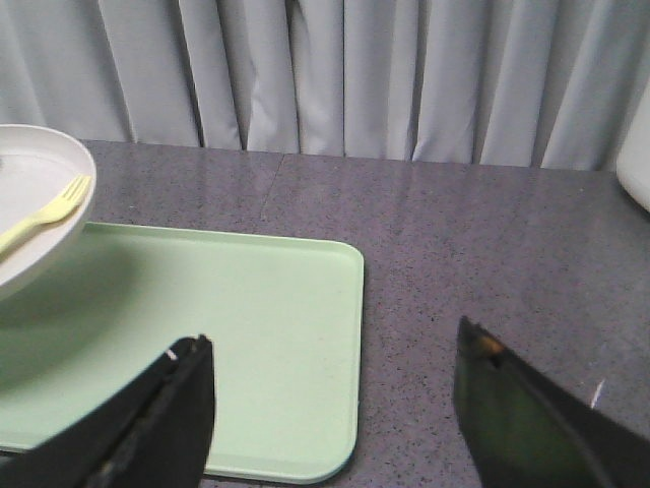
approach-axis distance from fingertips to the fork: 299mm
the fork left or right of hand: left
